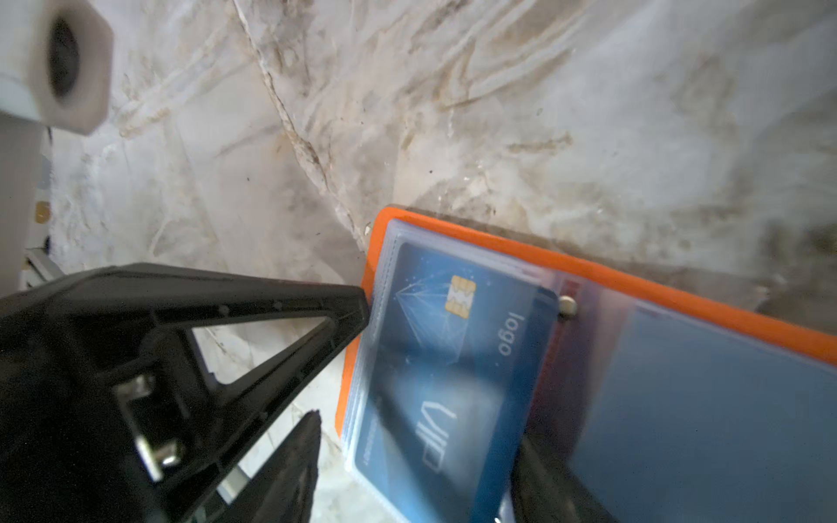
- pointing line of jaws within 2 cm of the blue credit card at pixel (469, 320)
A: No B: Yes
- A
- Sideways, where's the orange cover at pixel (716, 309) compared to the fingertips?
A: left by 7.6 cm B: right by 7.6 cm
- B
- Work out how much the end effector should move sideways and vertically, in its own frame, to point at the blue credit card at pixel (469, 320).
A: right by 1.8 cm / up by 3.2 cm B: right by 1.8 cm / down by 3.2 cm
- A
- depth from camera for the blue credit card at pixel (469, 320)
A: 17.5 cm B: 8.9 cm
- B
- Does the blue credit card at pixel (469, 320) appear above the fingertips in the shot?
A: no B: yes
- B
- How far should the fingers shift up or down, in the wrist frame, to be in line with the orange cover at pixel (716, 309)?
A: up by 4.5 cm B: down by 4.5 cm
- A
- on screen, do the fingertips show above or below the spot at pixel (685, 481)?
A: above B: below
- A
